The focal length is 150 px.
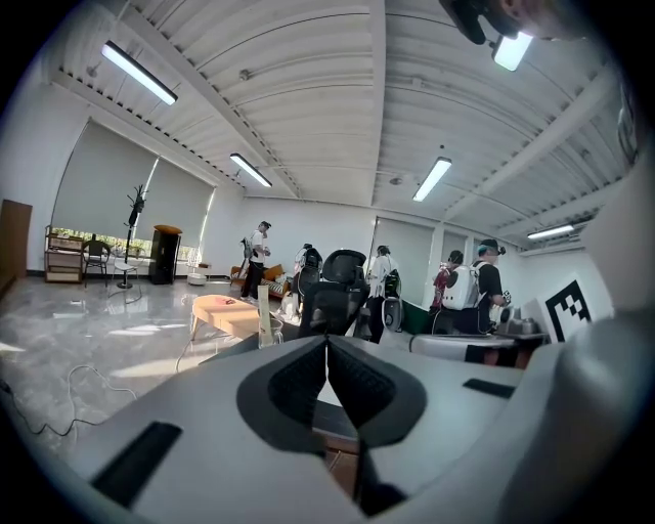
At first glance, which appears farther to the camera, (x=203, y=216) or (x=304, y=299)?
(x=203, y=216)

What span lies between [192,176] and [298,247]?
3.248 metres

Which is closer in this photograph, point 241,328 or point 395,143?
point 241,328

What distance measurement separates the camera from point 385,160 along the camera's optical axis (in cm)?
212.7

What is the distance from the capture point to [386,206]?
3549 millimetres

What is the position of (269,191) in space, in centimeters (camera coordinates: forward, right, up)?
(415.0, -168.5, 204.3)

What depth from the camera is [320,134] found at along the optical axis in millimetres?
1857

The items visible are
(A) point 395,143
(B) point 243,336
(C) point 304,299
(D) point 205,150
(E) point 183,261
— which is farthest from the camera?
(E) point 183,261

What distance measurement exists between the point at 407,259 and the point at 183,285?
17.116ft

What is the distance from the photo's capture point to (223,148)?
90.88 inches

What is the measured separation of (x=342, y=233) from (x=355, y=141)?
87.81 inches

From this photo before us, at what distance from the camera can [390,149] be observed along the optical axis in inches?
73.83

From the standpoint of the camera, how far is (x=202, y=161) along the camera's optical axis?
2676mm

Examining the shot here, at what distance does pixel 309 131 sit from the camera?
1.829 metres

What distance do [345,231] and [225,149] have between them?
325.4cm

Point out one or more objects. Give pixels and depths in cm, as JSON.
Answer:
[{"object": "cup", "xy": [269, 330], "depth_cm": 46.0}]

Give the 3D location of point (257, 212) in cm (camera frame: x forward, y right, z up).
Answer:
(432.3, -211.1, 148.7)

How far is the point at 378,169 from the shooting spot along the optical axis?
2.407 metres
